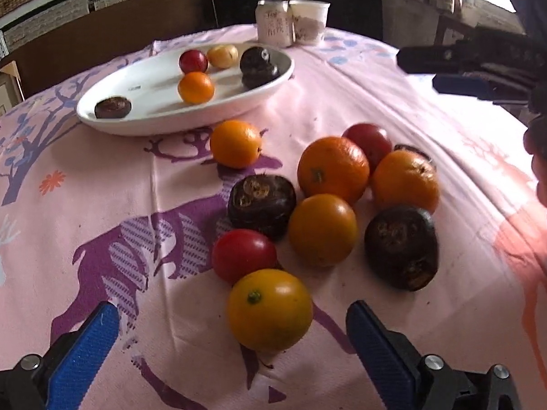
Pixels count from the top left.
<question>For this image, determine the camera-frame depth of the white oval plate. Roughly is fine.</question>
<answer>Maybe 8 inches.</answer>
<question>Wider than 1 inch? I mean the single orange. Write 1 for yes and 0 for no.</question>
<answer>1</answer>
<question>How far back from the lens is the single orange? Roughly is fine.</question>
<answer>Depth: 7 inches.</answer>
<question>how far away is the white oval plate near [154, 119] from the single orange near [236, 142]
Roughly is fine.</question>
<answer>They're about 3 inches apart.</answer>
